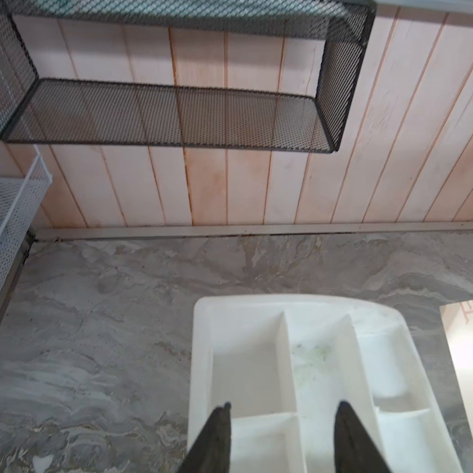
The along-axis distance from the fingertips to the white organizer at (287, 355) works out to 0.09 meters.
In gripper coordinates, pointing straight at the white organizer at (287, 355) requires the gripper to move down.
